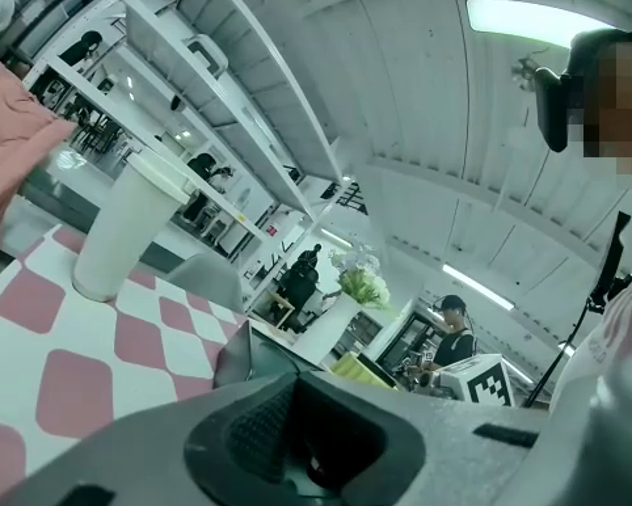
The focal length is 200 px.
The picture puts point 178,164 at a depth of 0.848 m.
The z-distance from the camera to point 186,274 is 0.628 m.
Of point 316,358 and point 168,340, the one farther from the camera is point 316,358.
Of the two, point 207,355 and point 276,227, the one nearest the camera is point 207,355.
